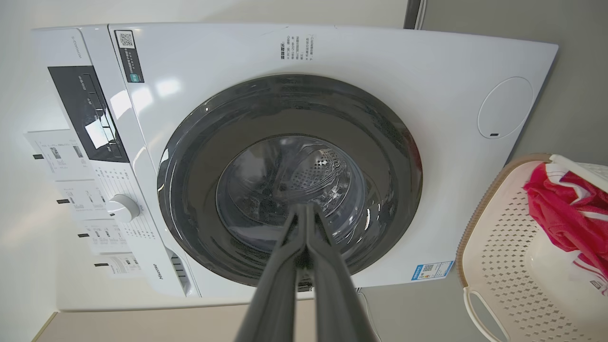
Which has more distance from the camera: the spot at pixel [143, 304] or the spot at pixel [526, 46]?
It's the spot at pixel [143, 304].
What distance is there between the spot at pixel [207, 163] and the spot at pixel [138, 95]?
Looks like 0.144 metres.
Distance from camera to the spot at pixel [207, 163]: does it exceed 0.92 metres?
No
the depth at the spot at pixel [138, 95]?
It's roughly 0.352 metres from the lens.
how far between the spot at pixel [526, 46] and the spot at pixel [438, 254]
roughly 0.478 metres
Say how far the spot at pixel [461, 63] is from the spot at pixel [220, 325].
1.310 metres or so.
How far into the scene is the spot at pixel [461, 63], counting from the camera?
Roughly 0.351 metres.
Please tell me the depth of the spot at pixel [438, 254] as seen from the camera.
Looks like 0.596 metres.
